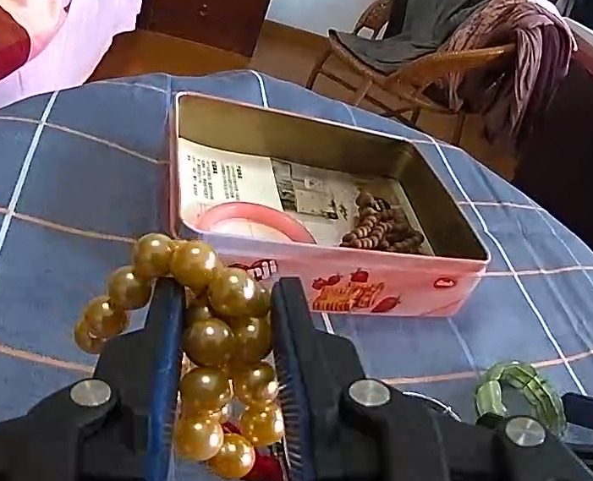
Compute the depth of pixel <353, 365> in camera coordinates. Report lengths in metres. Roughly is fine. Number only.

0.09

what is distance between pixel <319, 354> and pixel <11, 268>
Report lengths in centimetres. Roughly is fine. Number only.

20

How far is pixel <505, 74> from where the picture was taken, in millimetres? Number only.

1200

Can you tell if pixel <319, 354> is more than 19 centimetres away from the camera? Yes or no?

no

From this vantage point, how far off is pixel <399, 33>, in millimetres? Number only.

1593

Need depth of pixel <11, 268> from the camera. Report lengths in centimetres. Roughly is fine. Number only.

23

